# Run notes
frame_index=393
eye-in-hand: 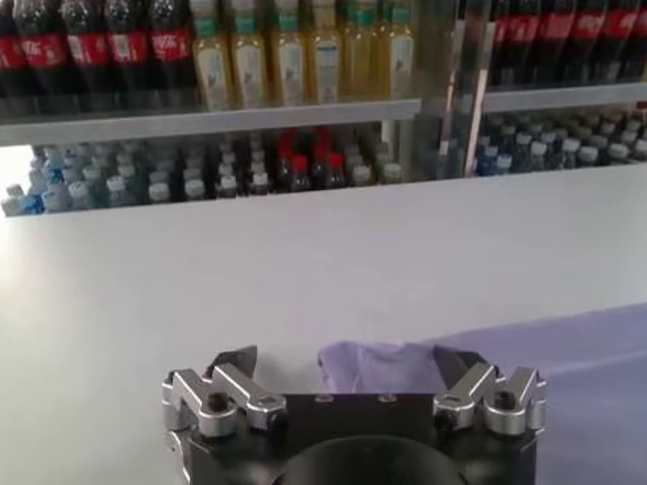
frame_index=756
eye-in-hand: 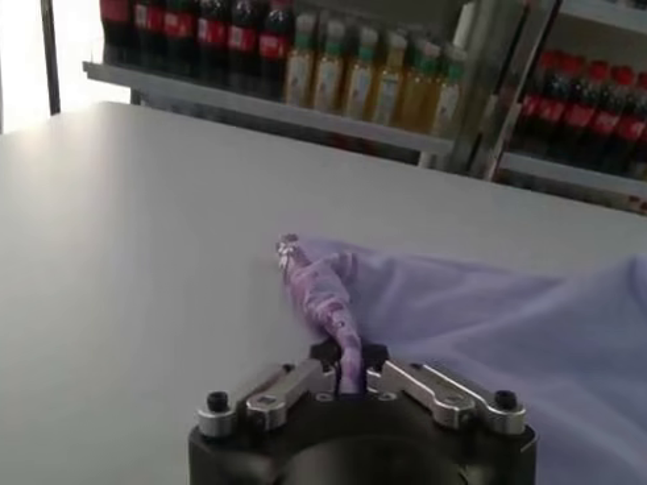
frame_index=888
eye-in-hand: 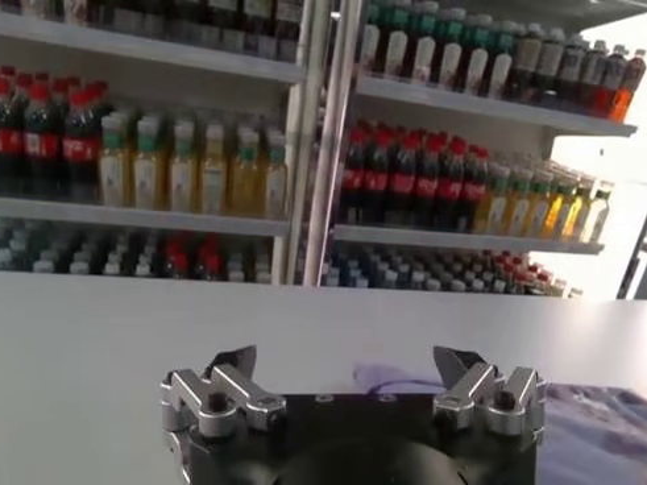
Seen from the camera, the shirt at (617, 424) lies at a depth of 37.0 cm.
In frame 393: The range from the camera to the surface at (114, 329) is 24.6 cm.
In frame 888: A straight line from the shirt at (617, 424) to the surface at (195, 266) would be 94.1 cm long.
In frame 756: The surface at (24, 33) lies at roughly 159.0 cm from the camera.
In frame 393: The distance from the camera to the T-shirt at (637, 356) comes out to 22.6 cm.
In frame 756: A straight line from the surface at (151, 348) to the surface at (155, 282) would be 5.5 cm long.
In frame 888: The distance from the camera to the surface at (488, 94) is 114.1 cm.
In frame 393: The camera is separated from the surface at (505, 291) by 27.0 cm.
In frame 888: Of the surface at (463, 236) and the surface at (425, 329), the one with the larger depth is the surface at (463, 236).
